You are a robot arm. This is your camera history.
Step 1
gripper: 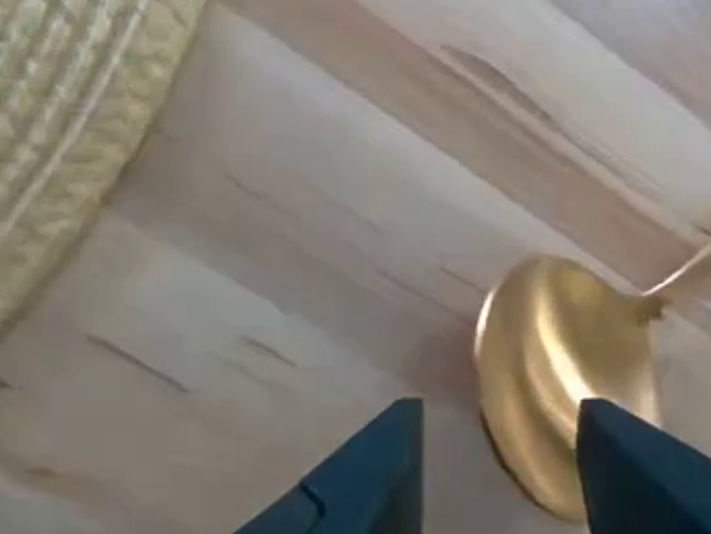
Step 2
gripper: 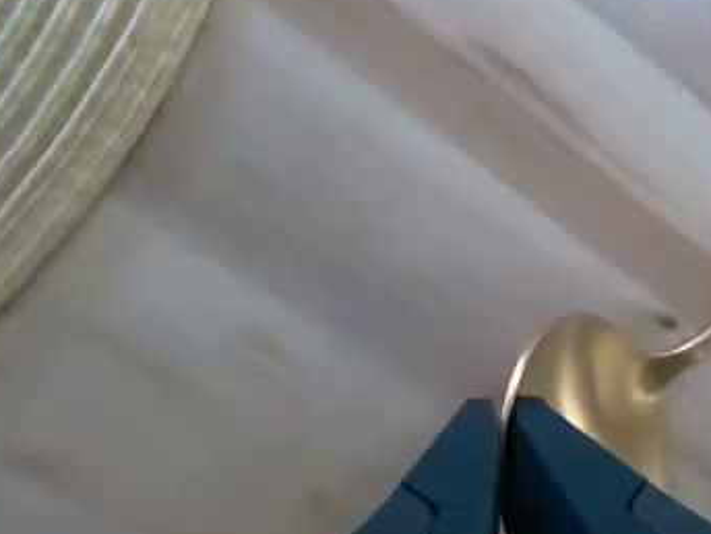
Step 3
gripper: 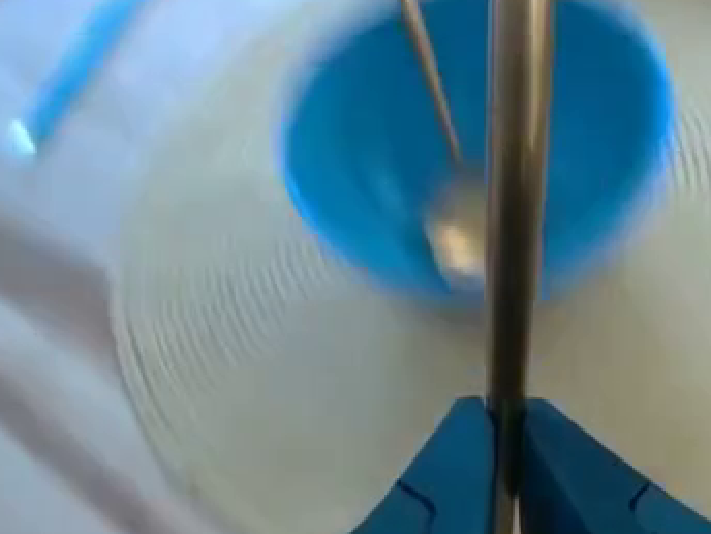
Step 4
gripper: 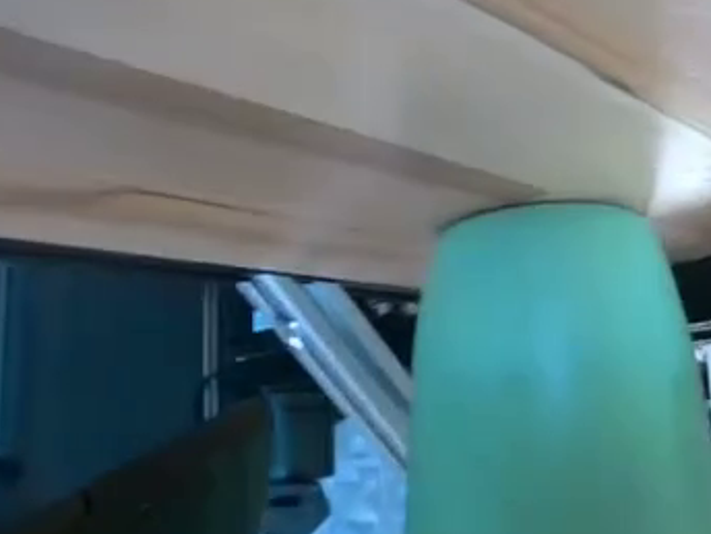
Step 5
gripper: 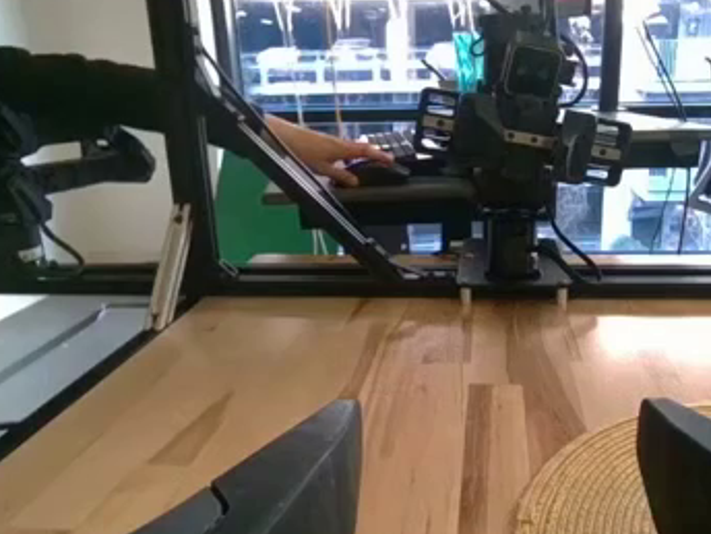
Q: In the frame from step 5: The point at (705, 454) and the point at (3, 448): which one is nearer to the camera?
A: Of the point at (705, 454) and the point at (3, 448), the shallower in depth is the point at (705, 454).
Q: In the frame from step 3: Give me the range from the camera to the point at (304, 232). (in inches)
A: In camera coordinates, the point at (304, 232) has a depth of 13.1 in.
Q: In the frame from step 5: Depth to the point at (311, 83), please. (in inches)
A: As far as I can tell, the point at (311, 83) is 132.1 in from the camera.
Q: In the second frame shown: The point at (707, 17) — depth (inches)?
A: The point at (707, 17) sits 6.1 in from the camera.
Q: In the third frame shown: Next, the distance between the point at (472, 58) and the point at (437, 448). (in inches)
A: The straight-line distance between the point at (472, 58) and the point at (437, 448) is 9.6 in.
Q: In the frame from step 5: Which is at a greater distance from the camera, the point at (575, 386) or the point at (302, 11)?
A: As for the point at (575, 386) and the point at (302, 11), the farther away is the point at (302, 11).
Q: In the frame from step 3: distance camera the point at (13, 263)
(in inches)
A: The point at (13, 263) sits 14.6 in from the camera.
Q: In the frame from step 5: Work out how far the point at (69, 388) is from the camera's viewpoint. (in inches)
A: From the lens, the point at (69, 388) is about 22.5 in away.
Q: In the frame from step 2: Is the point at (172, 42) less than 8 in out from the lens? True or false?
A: True.
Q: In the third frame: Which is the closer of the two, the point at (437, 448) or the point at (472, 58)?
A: When the point at (437, 448) and the point at (472, 58) are compared by distance to the camera, the closer is the point at (437, 448).
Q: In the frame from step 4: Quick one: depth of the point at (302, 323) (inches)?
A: The camera is separated from the point at (302, 323) by 10.5 in.
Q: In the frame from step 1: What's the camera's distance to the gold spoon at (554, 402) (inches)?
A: The gold spoon at (554, 402) sits 5.2 in from the camera.
